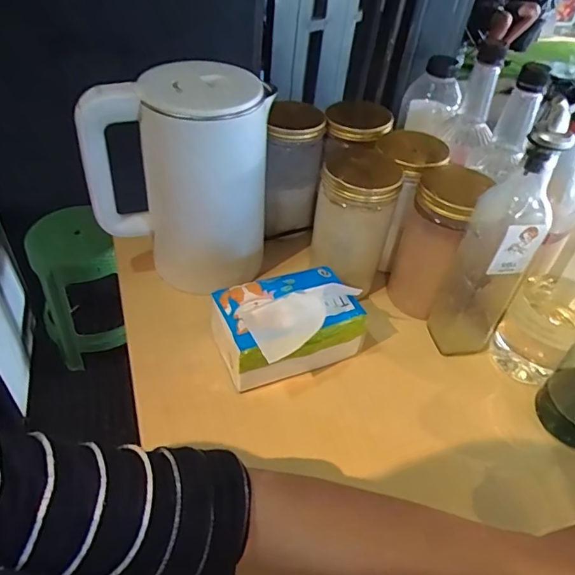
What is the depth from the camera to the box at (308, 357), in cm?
51.6
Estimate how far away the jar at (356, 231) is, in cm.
58.4
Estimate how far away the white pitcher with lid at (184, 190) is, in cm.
57.5
